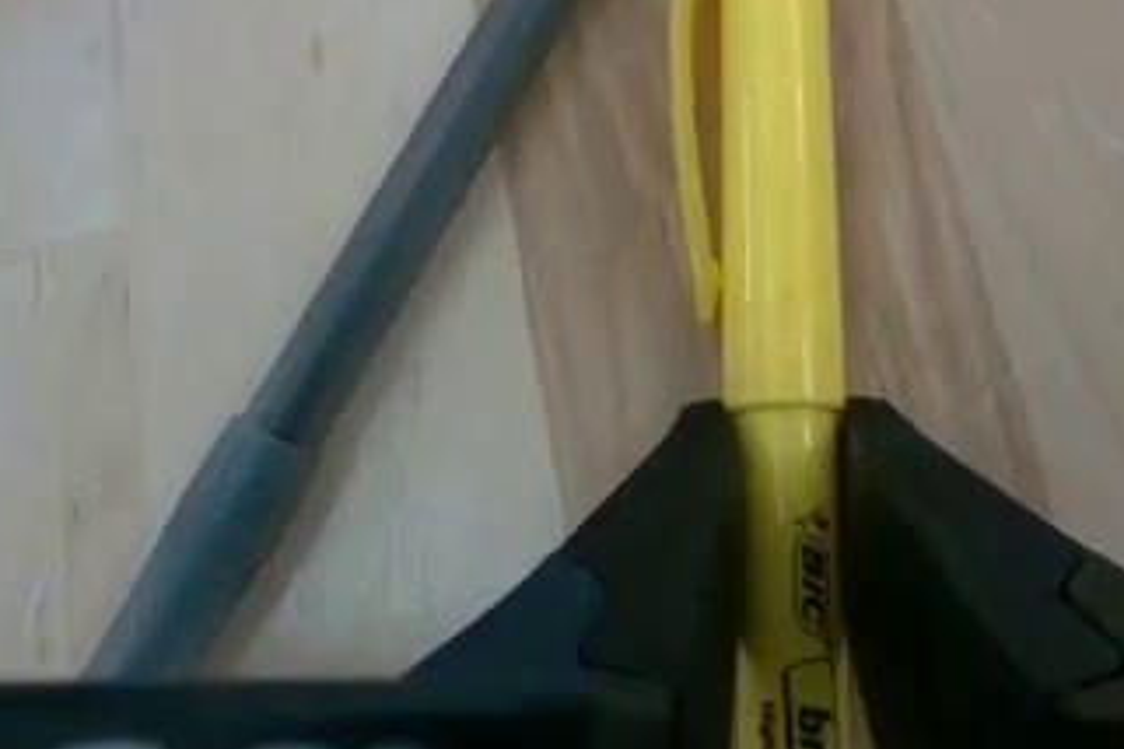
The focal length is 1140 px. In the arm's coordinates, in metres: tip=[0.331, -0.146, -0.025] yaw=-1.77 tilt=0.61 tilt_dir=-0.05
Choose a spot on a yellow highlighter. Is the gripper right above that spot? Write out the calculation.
Yellow highlighter: at (761, 155)
Going straight down, the gripper lands at: (802, 467)
Gap right in the image ≈ -0.003 m
Gap up in the image ≈ 0.026 m
Image right, in the arm's axes = (cos(yaw), sin(yaw)) = (cos(-1.77), sin(-1.77)) = (-0.198, -0.980)
Image up, in the arm's axes = (-sin(yaw), cos(yaw)) = (0.980, -0.198)
Move = gap right · image right + gap up · image up = -0.003 · (-0.198, -0.980) + 0.026 · (0.980, -0.198) = (0.026, -0.002) m
New position = tip + move = (0.331, -0.146) + (0.026, -0.002) = (0.357, -0.148) m
Distance to move = √(0.026² + (-0.002)²) = 0.026 m
Lined up (within 0.02 m)? 0.026 ≥ 0.02, so no
